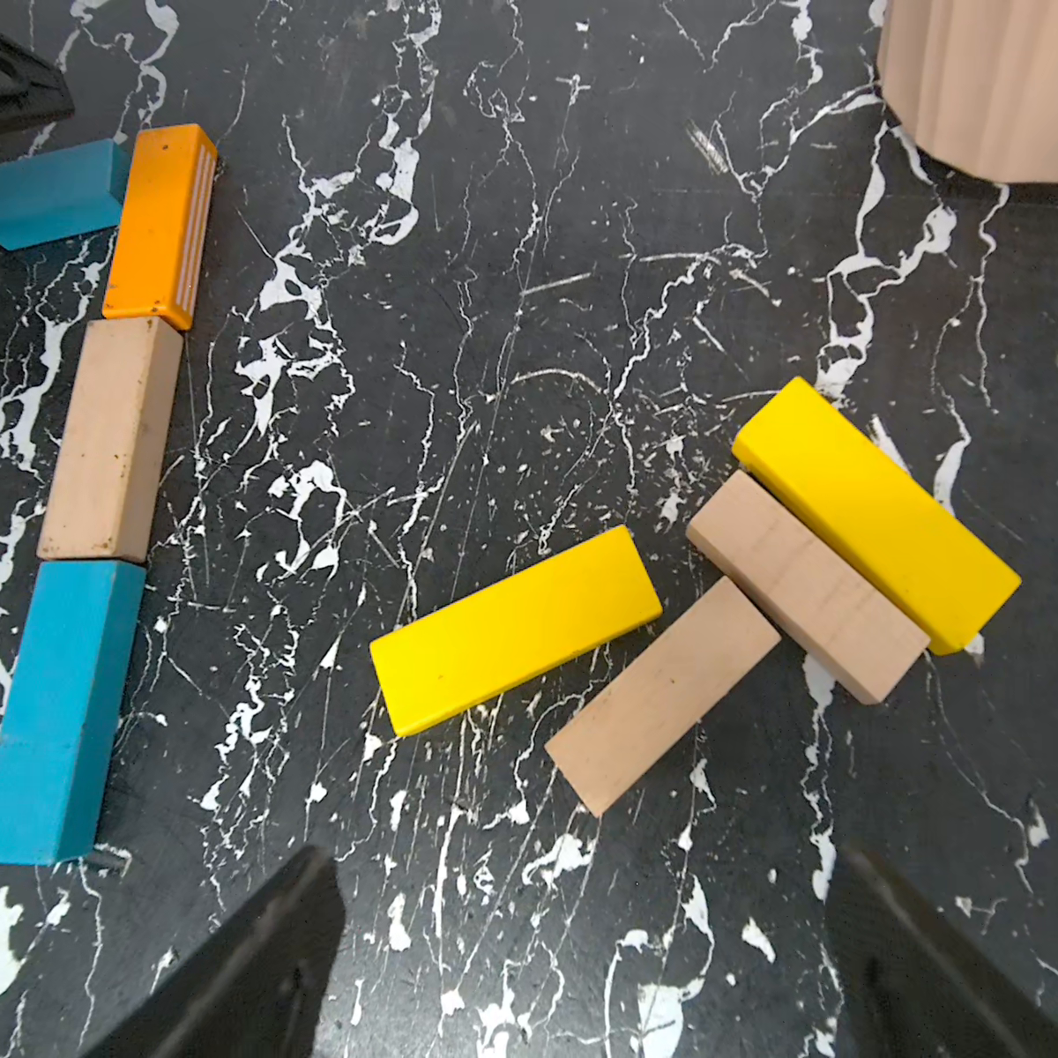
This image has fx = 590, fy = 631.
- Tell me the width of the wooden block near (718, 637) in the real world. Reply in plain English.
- The width of the wooden block near (718, 637) is 0.025 m.
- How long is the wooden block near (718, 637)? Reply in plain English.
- Physically, the wooden block near (718, 637) is about 0.075 m in length.
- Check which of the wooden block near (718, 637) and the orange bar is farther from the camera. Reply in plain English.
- Of the wooden block near (718, 637) and the orange bar, the one farther from the camera is the orange bar.
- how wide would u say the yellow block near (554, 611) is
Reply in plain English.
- The yellow block near (554, 611) is roughly 0.030 m across.
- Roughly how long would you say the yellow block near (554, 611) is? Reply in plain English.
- The real-world length of the yellow block near (554, 611) comes to approximately 0.090 m.
